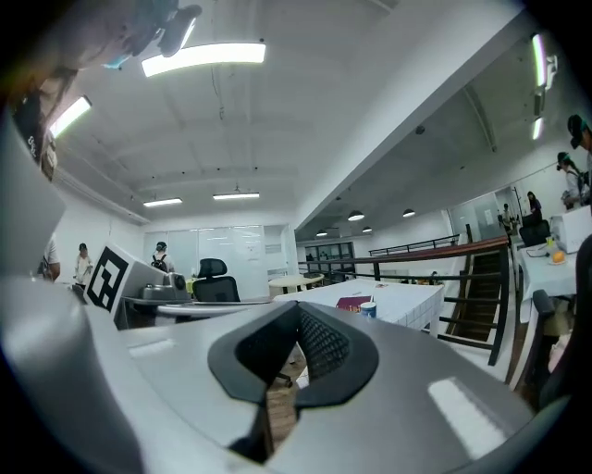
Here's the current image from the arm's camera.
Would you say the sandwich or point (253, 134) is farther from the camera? There isn't a sandwich in this view.
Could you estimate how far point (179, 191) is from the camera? Its depth is about 3.78 meters.
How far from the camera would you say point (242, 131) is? Roughly 2.48 meters.
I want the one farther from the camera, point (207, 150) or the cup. Point (207, 150) is further away.
